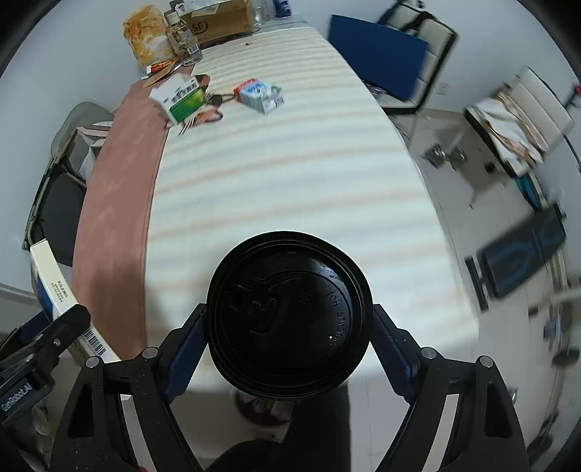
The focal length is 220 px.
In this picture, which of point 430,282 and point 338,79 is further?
point 338,79

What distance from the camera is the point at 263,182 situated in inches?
11.84

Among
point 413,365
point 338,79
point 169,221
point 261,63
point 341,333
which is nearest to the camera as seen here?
point 413,365

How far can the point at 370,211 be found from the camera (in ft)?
0.886

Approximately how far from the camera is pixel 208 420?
219mm

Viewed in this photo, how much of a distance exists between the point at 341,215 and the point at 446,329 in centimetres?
20.2

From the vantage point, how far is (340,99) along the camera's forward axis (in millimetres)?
341

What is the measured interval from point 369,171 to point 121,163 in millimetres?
506

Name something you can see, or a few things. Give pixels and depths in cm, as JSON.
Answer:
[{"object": "lidded cup", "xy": [289, 312], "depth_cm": 10.5}]

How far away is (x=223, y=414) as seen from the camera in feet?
0.725

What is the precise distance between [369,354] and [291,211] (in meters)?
0.198

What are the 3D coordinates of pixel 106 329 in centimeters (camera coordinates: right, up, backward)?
(-31.1, -14.1, -27.0)

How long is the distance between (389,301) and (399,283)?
0.024 metres

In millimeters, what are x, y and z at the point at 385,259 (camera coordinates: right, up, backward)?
(116, -15, -250)

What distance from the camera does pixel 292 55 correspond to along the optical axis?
0.415 metres

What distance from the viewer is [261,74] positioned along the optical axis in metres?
0.395

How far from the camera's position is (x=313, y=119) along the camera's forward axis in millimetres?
328
